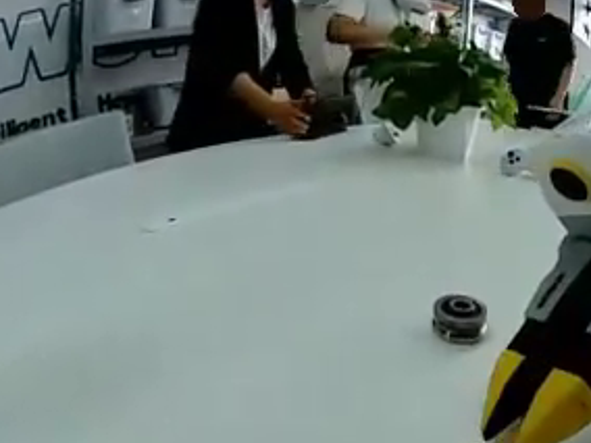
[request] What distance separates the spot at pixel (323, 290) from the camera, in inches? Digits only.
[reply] 15
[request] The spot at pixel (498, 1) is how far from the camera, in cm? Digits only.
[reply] 369
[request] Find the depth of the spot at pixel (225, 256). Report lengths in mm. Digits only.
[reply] 469
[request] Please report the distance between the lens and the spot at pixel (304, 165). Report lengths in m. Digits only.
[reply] 0.90
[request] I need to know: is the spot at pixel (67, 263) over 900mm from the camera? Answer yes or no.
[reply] no
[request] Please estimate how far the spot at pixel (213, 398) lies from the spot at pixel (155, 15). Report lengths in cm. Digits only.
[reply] 228
